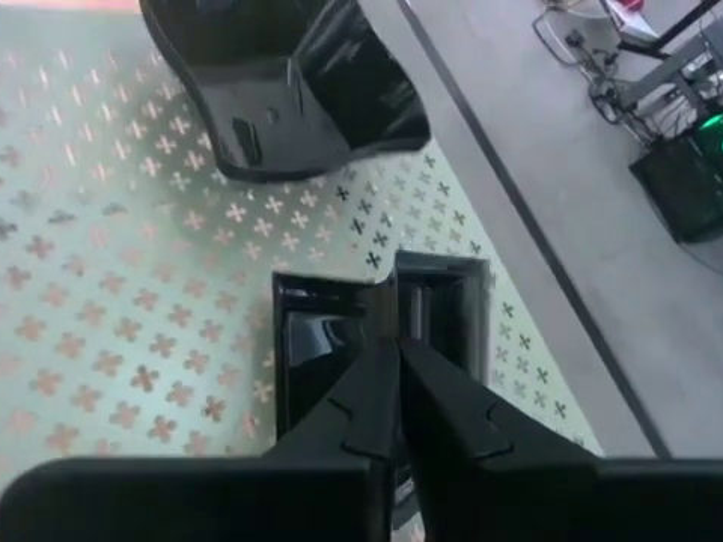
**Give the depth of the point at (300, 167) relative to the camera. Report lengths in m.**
About 0.167 m.

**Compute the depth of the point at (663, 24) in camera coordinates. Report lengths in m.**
It's about 2.618 m away.

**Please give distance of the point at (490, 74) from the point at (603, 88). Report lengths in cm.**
Around 74.9 cm, point to point.

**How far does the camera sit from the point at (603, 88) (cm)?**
Depth: 242.1 cm.

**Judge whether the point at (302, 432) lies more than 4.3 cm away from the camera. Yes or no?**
Yes.

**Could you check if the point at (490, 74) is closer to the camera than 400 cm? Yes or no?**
Yes.

